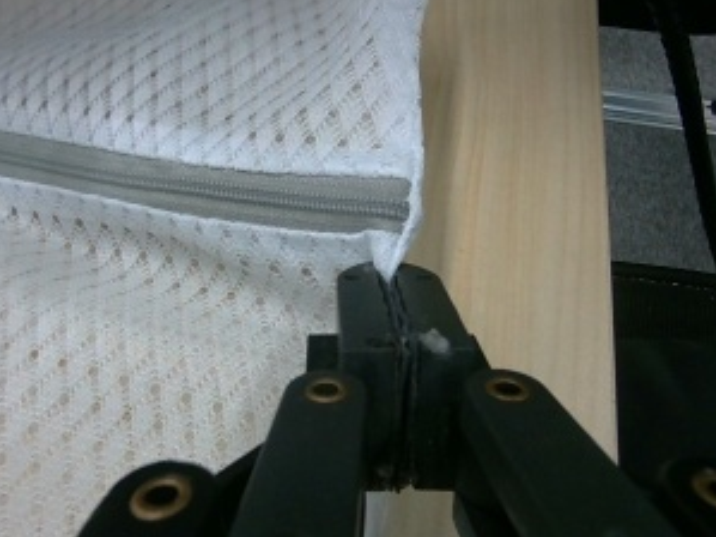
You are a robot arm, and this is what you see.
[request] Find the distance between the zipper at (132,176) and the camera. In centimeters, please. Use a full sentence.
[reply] From the viewpoint of this photo, the zipper at (132,176) is 12.9 cm away.
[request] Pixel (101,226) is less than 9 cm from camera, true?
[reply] Nope.
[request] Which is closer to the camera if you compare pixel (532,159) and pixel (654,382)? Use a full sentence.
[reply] Between pixel (532,159) and pixel (654,382), the one that comes first in depth is pixel (532,159).
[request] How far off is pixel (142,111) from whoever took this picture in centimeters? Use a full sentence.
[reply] As far as I can tell, pixel (142,111) is 14.1 cm from the camera.
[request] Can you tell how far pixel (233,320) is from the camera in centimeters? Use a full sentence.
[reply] As far as I can tell, pixel (233,320) is 10.9 cm from the camera.
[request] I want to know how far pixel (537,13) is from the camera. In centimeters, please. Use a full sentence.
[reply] Pixel (537,13) has a depth from the camera of 19.5 cm.
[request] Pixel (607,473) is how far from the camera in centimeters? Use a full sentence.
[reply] From the lens, pixel (607,473) is about 5.4 cm away.
